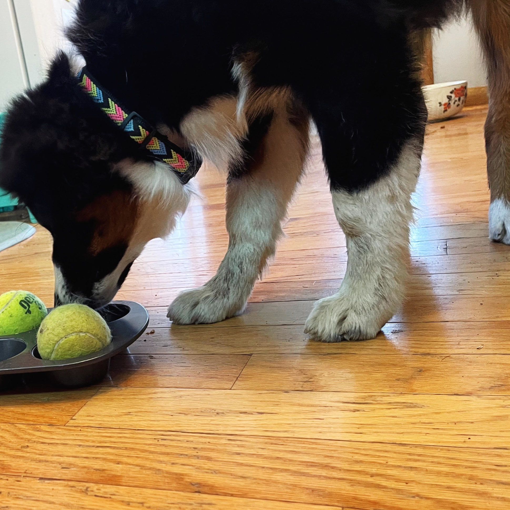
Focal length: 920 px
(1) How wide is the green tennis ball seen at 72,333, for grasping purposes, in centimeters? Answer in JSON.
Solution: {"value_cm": 6.6}
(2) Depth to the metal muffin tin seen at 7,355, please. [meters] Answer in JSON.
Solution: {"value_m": 0.915}
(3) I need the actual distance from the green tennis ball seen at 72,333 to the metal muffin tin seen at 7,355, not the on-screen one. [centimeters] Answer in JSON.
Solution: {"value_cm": 10.8}
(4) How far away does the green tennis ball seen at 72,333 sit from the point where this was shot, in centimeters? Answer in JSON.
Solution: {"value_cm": 84.0}
